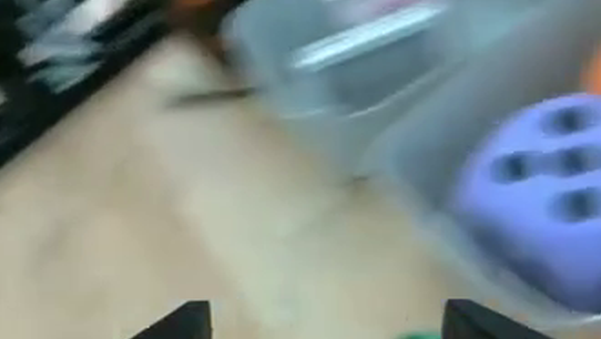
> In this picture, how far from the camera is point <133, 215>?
Approximately 46.4 cm.
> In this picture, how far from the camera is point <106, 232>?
Approximately 46.4 cm.
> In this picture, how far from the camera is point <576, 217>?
Approximately 23.9 cm.
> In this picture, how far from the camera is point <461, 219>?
Approximately 28.4 cm.
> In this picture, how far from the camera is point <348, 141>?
Approximately 36.3 cm.
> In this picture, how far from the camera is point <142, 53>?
Approximately 60.8 cm.
